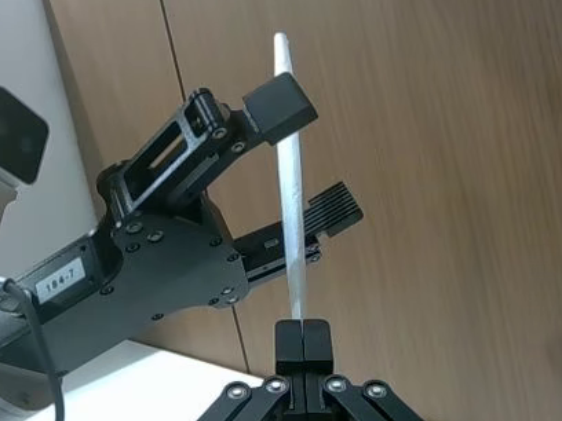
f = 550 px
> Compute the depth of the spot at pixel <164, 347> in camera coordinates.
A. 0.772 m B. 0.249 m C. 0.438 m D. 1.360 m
A
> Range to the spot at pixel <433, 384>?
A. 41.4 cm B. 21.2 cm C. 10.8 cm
A
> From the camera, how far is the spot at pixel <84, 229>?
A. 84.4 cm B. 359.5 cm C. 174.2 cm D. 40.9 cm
A
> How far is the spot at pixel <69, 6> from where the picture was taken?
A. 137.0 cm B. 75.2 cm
B
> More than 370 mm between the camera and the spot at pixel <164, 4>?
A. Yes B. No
A
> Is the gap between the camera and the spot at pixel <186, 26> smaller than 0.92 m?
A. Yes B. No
A
